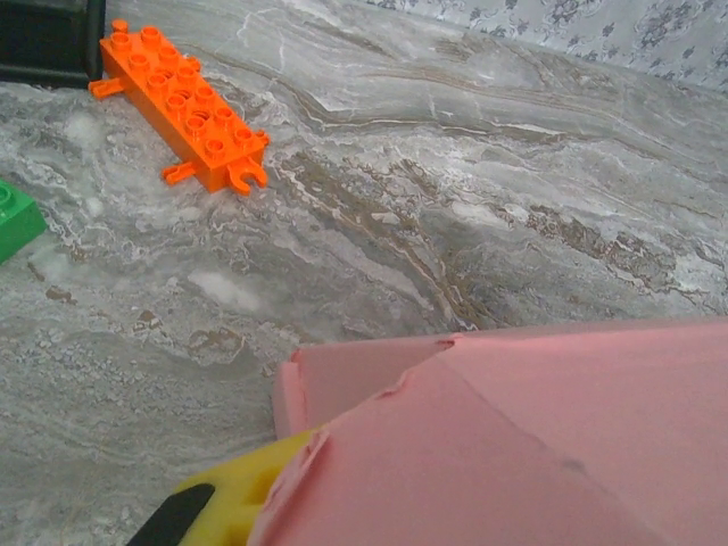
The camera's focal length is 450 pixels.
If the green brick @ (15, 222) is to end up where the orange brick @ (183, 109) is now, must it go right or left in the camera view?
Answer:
right
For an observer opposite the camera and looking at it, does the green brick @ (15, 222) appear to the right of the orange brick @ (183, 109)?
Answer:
yes
